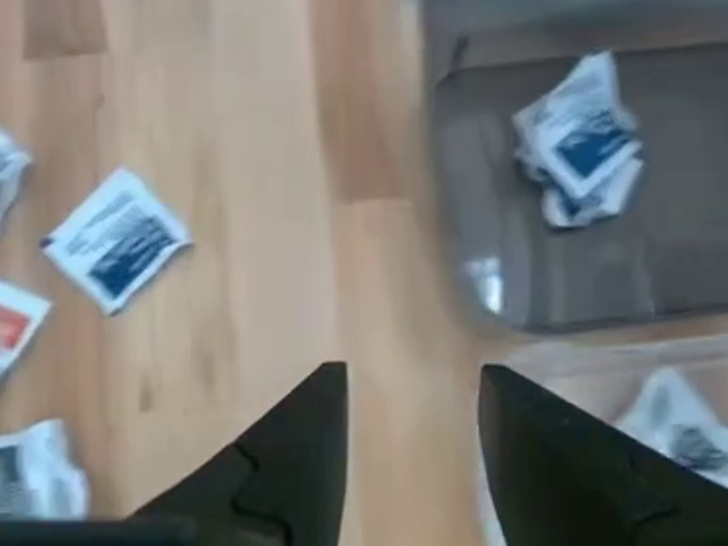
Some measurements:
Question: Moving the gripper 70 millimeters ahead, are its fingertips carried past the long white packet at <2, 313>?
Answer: no

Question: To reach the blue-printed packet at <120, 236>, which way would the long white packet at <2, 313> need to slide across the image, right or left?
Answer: right

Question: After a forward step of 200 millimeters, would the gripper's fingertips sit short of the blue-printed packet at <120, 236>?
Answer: no

